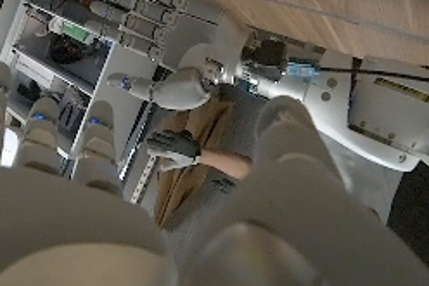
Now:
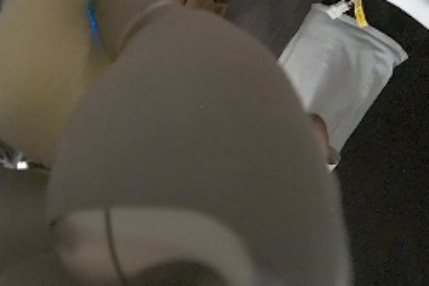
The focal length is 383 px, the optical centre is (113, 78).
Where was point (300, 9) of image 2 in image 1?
hidden
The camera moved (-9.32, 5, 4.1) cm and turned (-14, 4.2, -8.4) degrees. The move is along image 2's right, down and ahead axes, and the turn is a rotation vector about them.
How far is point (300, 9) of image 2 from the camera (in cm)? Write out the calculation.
Same point in image 1: hidden, so can't triangulate
Depth by eye ≈ 181.3 cm
